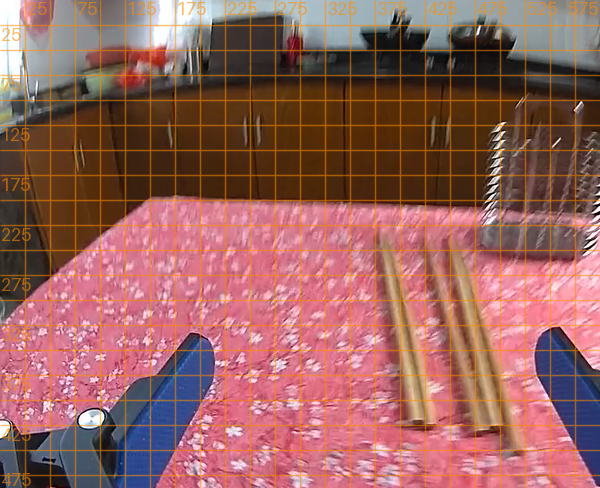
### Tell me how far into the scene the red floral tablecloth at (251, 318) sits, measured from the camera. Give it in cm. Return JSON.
{"estimate_cm": 33.4}

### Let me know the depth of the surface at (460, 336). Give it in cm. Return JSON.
{"estimate_cm": 28.6}

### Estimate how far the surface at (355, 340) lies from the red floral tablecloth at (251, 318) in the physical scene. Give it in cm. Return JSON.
{"estimate_cm": 9.3}

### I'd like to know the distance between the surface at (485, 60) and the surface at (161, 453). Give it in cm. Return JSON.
{"estimate_cm": 182.8}

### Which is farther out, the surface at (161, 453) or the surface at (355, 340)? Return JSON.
{"estimate": "surface at (355, 340)"}

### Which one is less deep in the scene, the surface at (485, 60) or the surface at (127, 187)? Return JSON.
{"estimate": "surface at (485, 60)"}

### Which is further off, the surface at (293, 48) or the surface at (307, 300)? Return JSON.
{"estimate": "surface at (293, 48)"}

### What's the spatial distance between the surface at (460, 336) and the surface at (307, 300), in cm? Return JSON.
{"estimate_cm": 14.0}

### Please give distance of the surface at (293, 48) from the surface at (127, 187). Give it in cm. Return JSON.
{"estimate_cm": 111.5}

